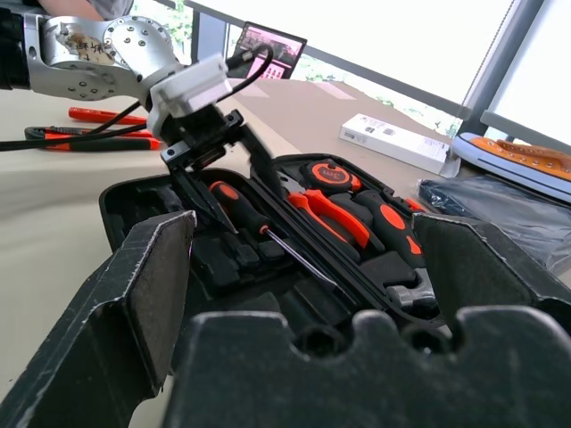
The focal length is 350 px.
**I need to know: is point [129, 411] nearer the camera than the case located at [221, 265] is? Write 1 for yes and 0 for no.**
1

**Who's farther from the camera here, point [371, 260] or point [38, 157]?**
point [38, 157]

**depth of point [482, 87] relative to point [280, 257], how much more
In m, please.**
roughly 0.516 metres

**which is deeper point [258, 33] or point [170, 87]**
point [258, 33]

